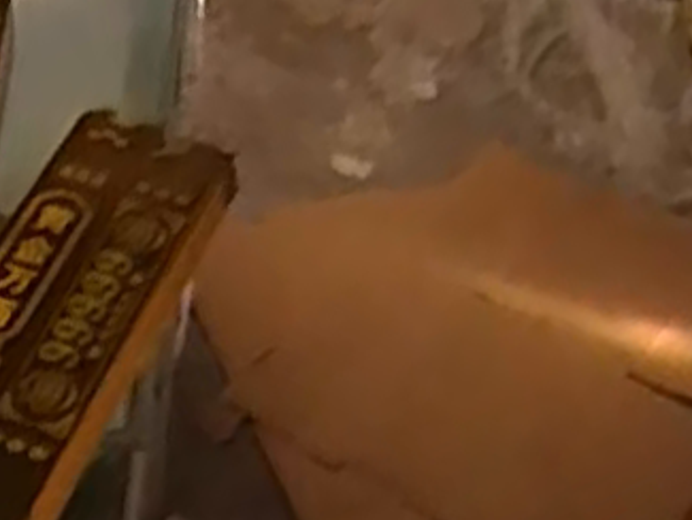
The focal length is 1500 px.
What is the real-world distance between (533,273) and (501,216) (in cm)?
10.1

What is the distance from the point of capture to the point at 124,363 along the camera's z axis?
2.250ft

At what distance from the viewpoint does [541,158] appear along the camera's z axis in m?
2.193

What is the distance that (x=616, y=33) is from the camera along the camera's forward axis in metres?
2.383

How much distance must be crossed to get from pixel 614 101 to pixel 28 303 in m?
1.844

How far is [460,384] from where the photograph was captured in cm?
191.3

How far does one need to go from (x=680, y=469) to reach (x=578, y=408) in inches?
5.61

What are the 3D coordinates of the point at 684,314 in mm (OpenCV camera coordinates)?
(428, 72, 2069)

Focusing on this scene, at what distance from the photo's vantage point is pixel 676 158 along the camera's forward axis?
7.037 feet

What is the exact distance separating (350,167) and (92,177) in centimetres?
144.9

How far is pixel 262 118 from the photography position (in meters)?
2.301

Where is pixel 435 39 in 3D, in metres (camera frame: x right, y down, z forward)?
(0.129, -0.335, 2.375)

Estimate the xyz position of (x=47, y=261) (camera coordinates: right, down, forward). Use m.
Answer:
(-0.141, 0.000, 0.704)

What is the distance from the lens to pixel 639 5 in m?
2.349

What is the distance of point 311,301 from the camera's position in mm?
1946

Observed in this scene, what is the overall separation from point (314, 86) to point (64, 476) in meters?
1.768

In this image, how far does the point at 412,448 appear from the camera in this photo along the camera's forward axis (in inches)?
72.46
